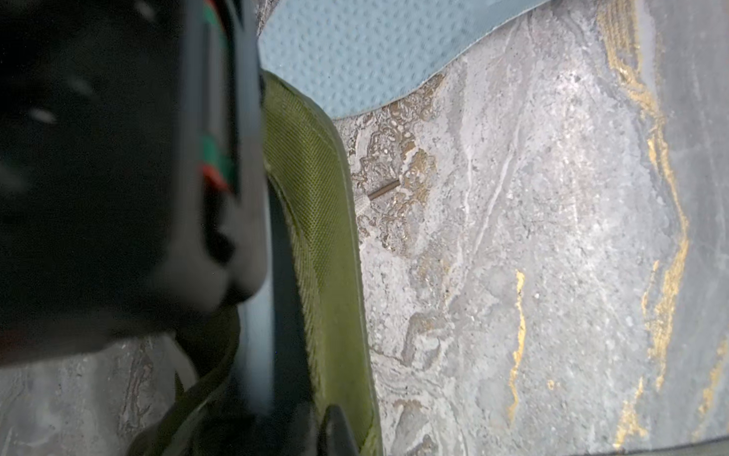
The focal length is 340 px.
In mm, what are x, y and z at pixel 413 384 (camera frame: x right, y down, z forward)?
(24, 73, 171)

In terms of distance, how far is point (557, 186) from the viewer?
168 mm

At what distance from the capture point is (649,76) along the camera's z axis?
16.5 centimetres

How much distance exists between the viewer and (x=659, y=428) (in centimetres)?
16.0

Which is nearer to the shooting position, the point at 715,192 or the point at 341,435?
the point at 341,435

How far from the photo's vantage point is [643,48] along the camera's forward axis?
166mm

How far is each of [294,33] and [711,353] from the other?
0.776 ft

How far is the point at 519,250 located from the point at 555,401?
0.066 meters

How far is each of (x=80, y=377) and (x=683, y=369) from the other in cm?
32.0

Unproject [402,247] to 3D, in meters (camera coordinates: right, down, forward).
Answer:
(0.018, 0.009, 0.174)

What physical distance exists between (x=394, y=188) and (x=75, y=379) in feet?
0.749

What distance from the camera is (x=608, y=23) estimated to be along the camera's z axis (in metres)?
0.168

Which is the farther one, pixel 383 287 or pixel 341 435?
pixel 383 287

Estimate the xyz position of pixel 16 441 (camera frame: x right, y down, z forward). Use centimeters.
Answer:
(-23.4, 13.5, 19.5)

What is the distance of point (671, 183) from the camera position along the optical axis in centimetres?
16.3

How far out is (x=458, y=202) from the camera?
0.564 ft

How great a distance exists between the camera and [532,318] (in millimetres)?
167

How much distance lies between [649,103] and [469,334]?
0.406 ft

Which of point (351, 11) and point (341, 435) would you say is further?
point (351, 11)

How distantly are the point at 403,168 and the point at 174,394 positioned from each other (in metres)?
0.178

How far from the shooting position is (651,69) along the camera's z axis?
0.166 m
